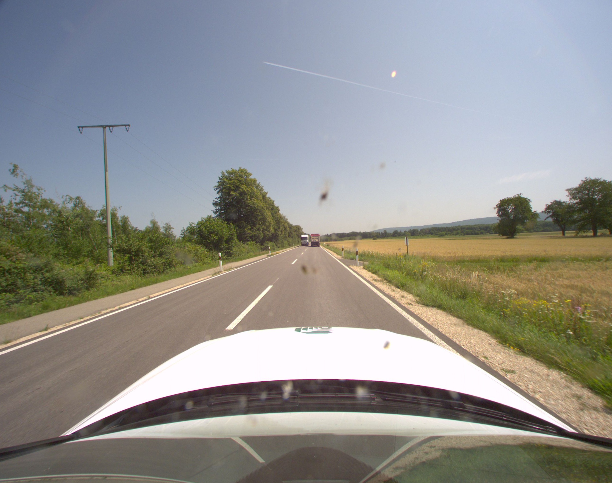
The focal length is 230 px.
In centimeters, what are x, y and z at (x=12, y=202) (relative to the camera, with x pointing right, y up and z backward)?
(-3426, 427, -2631)

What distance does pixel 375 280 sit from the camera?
29.6ft

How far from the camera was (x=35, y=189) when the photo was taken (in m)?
25.4

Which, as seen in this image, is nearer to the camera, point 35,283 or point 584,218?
point 35,283

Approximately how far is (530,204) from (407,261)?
92.1 meters

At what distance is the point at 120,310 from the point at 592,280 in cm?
1505

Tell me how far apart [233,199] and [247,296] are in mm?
39134

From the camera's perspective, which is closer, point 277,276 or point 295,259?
point 277,276

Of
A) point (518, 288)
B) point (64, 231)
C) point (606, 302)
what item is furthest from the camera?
point (64, 231)

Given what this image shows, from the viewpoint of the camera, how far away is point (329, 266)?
13914mm

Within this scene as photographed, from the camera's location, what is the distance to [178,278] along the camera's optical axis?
13465 mm

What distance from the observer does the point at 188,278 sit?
1278cm

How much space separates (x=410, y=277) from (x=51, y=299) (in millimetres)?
12262

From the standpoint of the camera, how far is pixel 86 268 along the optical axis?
31.3ft

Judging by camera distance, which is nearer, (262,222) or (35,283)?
(35,283)

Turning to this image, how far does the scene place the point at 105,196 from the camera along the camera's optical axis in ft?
84.1

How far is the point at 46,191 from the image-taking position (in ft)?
85.8

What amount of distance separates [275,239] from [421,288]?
6357cm

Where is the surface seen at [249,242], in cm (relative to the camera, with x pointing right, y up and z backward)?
(-1109, -36, -4187)

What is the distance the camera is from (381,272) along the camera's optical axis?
10436 millimetres

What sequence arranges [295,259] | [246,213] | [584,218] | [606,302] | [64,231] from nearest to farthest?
[606,302]
[295,259]
[64,231]
[246,213]
[584,218]

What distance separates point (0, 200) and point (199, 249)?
25.9 meters

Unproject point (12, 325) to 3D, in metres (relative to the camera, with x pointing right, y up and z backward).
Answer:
(-7.61, -2.16, -5.85)
